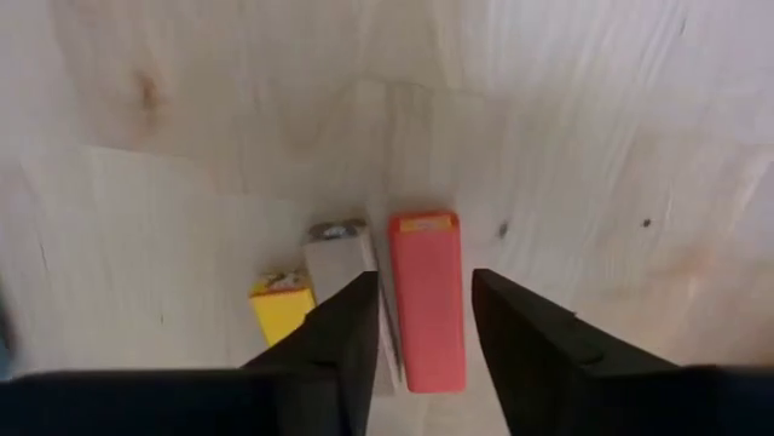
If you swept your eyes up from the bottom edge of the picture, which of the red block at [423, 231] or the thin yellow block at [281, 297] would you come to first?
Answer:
the thin yellow block
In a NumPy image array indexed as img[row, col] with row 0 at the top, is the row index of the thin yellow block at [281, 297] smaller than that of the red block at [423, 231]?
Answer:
no
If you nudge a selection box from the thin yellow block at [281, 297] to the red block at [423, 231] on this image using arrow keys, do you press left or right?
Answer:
right
